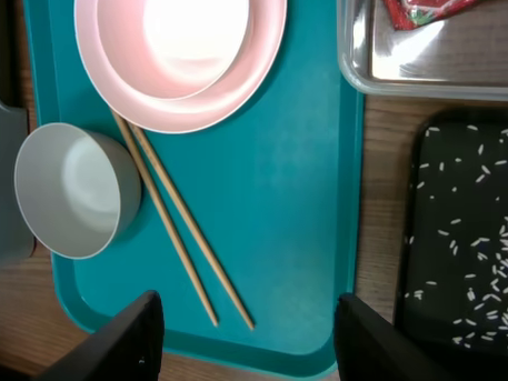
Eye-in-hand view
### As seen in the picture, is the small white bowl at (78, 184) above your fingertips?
Yes.

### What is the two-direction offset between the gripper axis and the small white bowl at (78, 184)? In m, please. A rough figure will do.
Left by 0.17 m, down by 0.08 m.

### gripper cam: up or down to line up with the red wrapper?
Up.

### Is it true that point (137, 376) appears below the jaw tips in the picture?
Yes.

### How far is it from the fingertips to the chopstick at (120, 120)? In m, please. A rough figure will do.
Approx. 0.28 m.

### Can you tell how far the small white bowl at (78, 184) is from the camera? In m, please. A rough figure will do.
Approx. 0.36 m.

